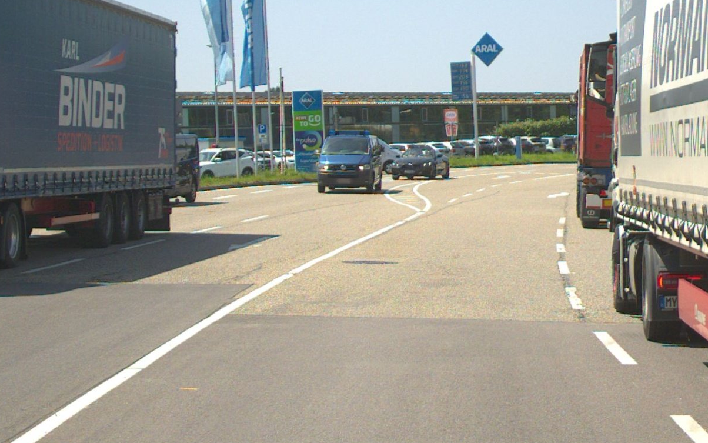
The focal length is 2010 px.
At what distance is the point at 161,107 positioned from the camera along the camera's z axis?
35.4 m

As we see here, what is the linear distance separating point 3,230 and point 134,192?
7710mm

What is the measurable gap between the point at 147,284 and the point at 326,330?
6.09 m

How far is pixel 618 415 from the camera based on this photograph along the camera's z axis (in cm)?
1215

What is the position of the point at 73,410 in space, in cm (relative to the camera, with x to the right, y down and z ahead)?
(-171, 115, 1241)

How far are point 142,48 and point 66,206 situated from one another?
11.9 feet

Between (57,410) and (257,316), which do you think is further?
(257,316)

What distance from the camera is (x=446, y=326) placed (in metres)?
18.7

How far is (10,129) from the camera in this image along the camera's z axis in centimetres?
2594

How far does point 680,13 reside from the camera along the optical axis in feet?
47.1

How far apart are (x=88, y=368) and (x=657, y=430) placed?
4910 millimetres

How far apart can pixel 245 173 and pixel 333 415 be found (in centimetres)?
6165

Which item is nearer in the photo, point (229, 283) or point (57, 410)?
point (57, 410)

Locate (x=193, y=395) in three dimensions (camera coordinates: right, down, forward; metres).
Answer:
(-1.04, 1.12, 13.19)

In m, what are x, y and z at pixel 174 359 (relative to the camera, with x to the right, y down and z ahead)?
(-1.36, 1.04, 15.36)

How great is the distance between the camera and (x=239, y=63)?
78.1 metres

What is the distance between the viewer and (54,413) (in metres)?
12.2

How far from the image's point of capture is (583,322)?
19.5 meters

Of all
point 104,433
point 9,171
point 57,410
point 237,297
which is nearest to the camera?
point 104,433

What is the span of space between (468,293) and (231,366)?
8.19 meters

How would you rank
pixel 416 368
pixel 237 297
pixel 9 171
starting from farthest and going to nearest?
pixel 9 171
pixel 237 297
pixel 416 368

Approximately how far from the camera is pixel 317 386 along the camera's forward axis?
13657 millimetres

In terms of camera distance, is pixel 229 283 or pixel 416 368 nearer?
pixel 416 368
